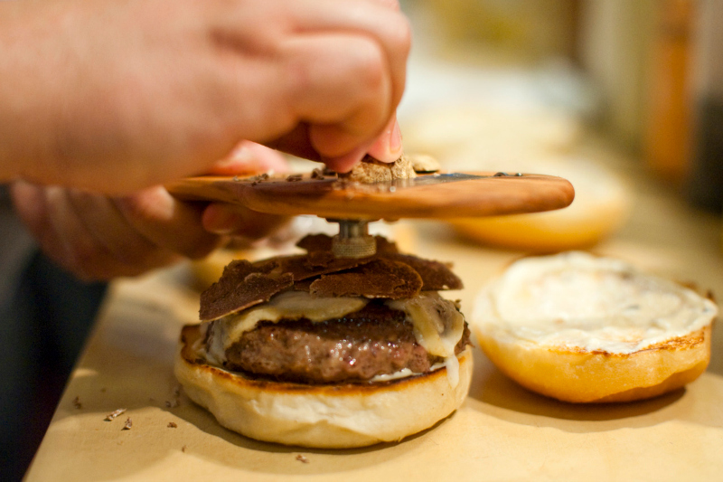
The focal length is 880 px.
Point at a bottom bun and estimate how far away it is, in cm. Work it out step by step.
Location: (321, 403)
Endpoints: (188, 395), (451, 411)
Span in pixels = √((451 − 188)² + (411 − 395)²) = 263 px
Physical span ≈ 9.7 cm
Depth = focal length × physical span ÷ span in pixels = 880 × 9.7 ÷ 263 = 32.5 cm
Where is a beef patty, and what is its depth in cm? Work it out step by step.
Location: (334, 348)
Endpoints: (226, 354), (468, 339)
Span in pixels = √((468 − 226)² + (354 − 339)²) = 242 px
Physical span ≈ 9.1 cm
Depth = focal length × physical span ÷ span in pixels = 880 × 9.1 ÷ 242 = 33.1 cm
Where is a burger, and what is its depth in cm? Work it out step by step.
Location: (329, 348)
Endpoints: (177, 356), (467, 340)
Span in pixels = √((467 − 177)² + (356 − 340)²) = 290 px
Physical span ≈ 11.0 cm
Depth = focal length × physical span ÷ span in pixels = 880 × 11.0 ÷ 290 = 33.4 cm
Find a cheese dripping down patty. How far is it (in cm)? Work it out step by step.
Location: (302, 304)
Endpoints: (202, 324), (463, 324)
Span in pixels = 463 − 202 = 261 px
Physical span ≈ 10.0 cm
Depth = focal length × physical span ÷ span in pixels = 880 × 10.0 ÷ 261 = 33.7 cm
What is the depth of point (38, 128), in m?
0.268
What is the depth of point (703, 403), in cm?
36.0
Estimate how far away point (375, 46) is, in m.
0.274
